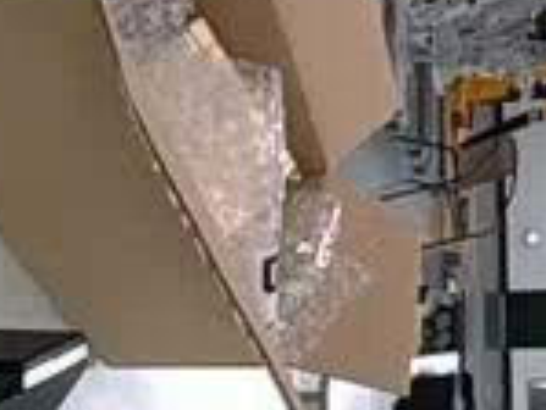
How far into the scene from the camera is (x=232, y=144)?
1.362 feet

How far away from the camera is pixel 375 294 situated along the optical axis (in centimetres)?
52.6

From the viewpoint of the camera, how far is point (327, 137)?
51.1cm

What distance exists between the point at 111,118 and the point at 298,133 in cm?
19.4

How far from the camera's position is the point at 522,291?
820.9 centimetres

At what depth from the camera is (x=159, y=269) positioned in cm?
39.4

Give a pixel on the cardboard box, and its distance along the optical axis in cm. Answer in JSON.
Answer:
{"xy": [16, 151], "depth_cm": 36.0}

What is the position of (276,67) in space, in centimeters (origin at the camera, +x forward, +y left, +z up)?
(46.3, -0.3, 8.0)

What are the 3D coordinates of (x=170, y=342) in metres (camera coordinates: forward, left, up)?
(0.447, 0.052, -0.072)

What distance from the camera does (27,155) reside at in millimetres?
359

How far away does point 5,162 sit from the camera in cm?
36.7

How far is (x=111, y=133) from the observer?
0.334 m

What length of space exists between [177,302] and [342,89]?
0.581 feet
